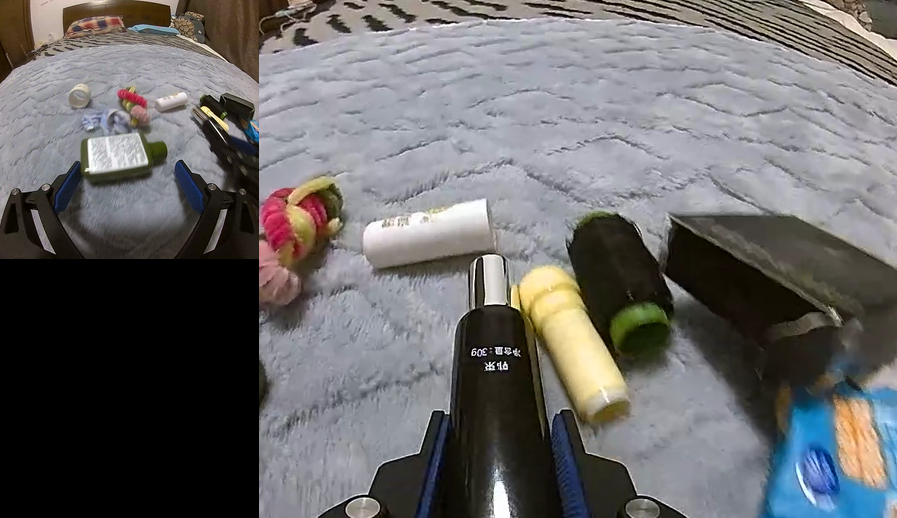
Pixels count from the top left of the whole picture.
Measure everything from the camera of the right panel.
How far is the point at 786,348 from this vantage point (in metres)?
0.094

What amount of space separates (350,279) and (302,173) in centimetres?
11.8

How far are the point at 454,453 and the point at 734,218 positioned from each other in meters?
0.114

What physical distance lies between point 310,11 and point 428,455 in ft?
5.687

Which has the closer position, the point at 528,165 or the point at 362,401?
the point at 362,401

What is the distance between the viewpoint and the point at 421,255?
167mm

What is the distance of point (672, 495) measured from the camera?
0.338 feet

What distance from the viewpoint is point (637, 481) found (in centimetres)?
10.6

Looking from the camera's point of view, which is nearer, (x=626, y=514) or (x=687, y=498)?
(x=626, y=514)

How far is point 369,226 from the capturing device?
0.165 metres

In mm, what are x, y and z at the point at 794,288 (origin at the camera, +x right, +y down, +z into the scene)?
(53, 6, 100)

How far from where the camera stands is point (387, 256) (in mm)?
165

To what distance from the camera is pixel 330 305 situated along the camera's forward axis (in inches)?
6.10

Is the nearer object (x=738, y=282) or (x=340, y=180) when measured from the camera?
(x=738, y=282)

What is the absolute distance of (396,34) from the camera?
1.635 ft

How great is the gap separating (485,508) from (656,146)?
212mm

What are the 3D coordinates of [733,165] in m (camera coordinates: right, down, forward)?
(0.087, -0.053, 0.237)
